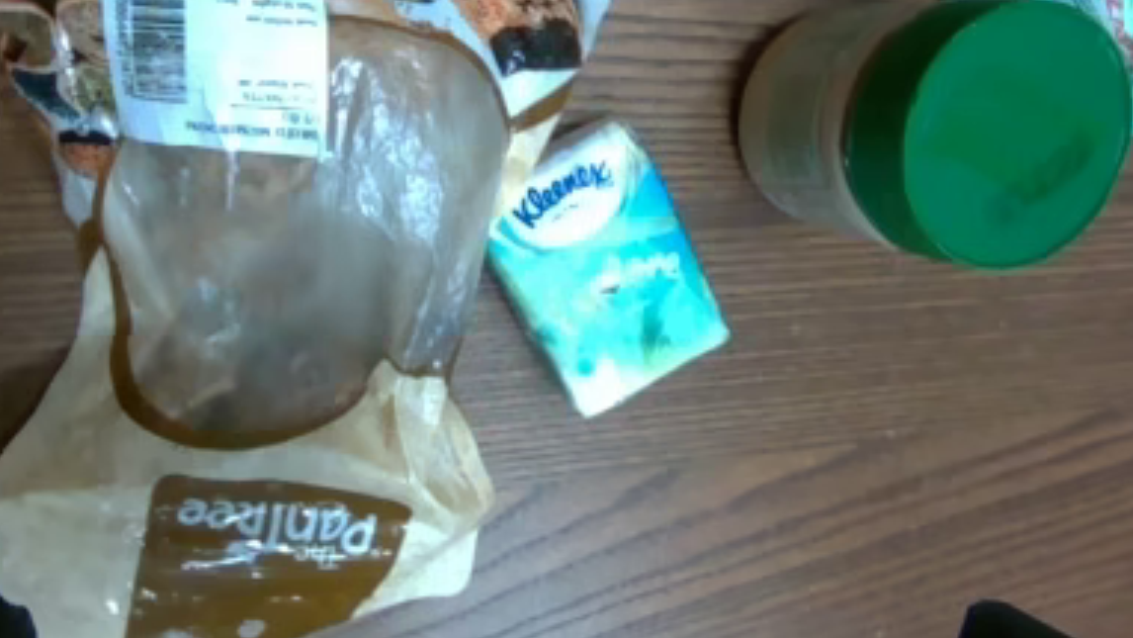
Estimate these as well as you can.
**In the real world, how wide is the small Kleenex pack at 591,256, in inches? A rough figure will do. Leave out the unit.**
2

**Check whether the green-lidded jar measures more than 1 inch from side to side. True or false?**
True.

